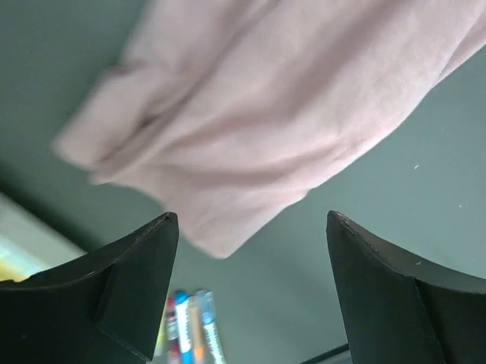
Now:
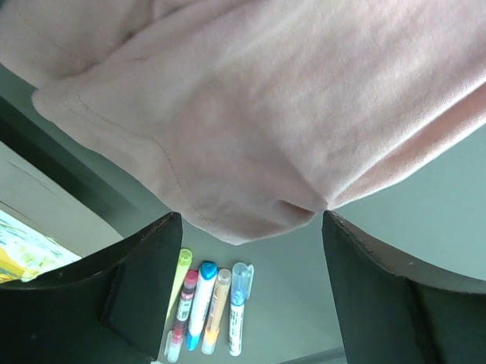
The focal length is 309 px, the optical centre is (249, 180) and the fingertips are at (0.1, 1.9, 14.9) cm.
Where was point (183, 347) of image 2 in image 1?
[180, 363]
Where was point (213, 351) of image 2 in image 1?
out of view
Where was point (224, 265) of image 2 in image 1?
[192, 293]
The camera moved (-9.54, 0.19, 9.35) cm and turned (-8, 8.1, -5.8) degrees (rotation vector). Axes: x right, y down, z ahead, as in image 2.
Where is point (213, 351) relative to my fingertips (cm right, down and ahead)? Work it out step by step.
Match in image 1: out of view, so can't triangulate
Depth ≈ 31.2 cm
Right of the camera ≈ -3.6 cm
Down from the camera ≈ 17.5 cm
Offset = (right, down, depth) - fingertips = (-3.6, 17.5, 31.2) - (0.1, 1.9, 14.9) = (-3.7, 15.6, 16.3) cm
Is that point where the fingertips would close? no
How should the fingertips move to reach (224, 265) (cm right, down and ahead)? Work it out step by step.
Match in image 1: (192, 293)
Lens distortion: small
With the camera's turn undone = (192, 293) rotated by (8, -8.1, 5.8) degrees = (139, 241)
Parallax in x = 139 - 224 = -85 px
Pixels from centre = 139 - 249 = -110 px
Depth = (focal length · move right - pixels from centre · move ahead) / parallax = (309 · (-9.54) - (-110) · 9.35) / (-85) = (-2947.86 - (-1028.5)) / (-85) = -1919.36 / (-85) = 22.6 cm
Right of the camera = (x - centre x) · depth / focal length = (224 - 249) · 22.6 / 309 = -1.8 cm
Down from the camera = (y - centre y) · depth / focal length = (265 - 180) · 22.6 / 309 = 6.2 cm
Offset = (right, down, depth) - fingertips = (-1.8, 6.2, 22.6) - (0.1, 1.9, 14.9) = (-1.9, 4.3, 7.7) cm
Is that point where the fingertips would close? no
